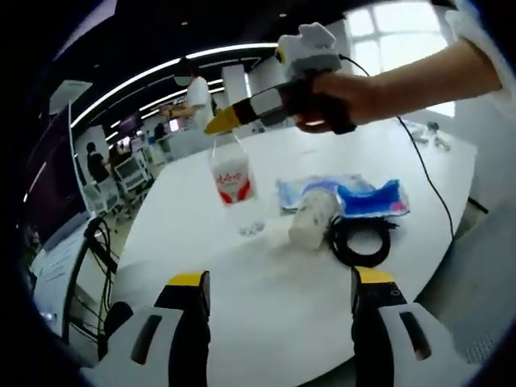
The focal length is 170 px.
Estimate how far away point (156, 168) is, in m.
3.76
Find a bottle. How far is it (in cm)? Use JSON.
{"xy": [231, 171], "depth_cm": 20.6}
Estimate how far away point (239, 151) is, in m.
0.20
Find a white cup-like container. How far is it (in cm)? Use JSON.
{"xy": [319, 205], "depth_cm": 25.7}
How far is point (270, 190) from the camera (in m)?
0.45
